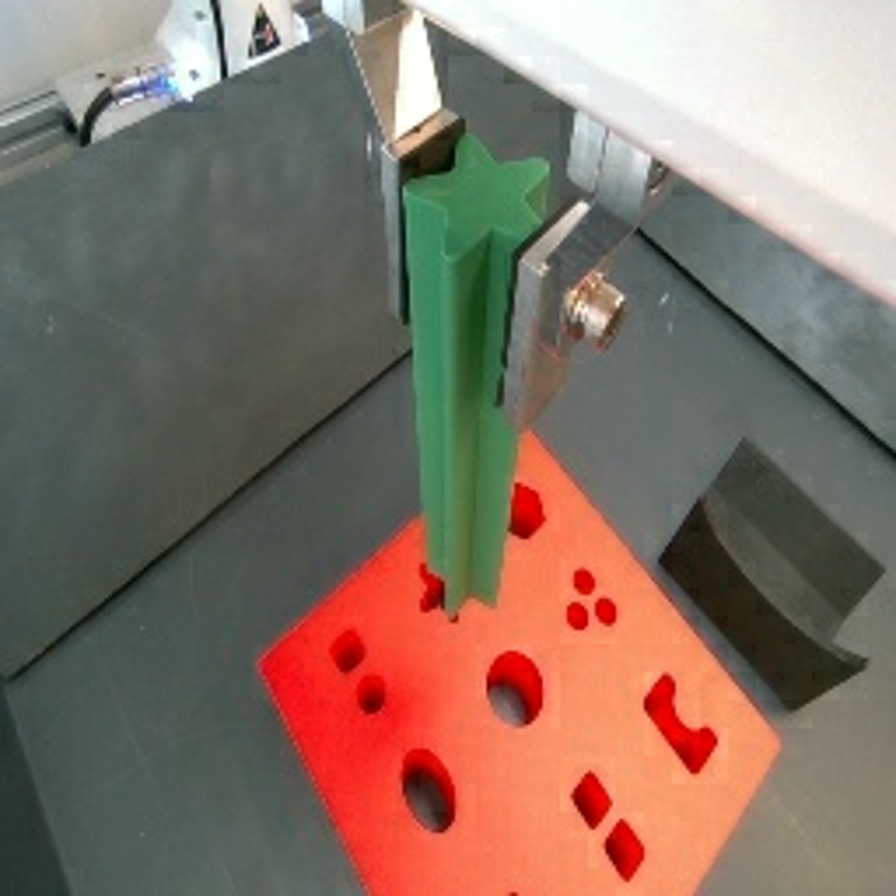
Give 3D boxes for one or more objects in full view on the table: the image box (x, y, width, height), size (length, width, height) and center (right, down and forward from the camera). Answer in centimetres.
- black curved block: [662, 441, 220, 269], [11.9, 11.0, 6.4], [24.6, 6.2, 41.1] cm

